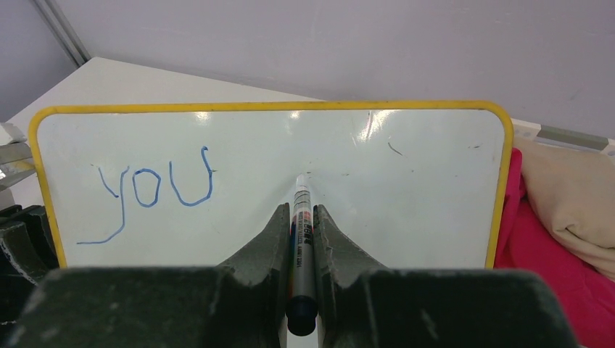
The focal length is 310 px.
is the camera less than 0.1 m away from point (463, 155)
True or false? false
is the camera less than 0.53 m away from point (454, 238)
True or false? true
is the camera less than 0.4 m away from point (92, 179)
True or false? true
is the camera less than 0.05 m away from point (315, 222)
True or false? false
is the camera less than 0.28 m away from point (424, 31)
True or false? false
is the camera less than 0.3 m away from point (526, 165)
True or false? false
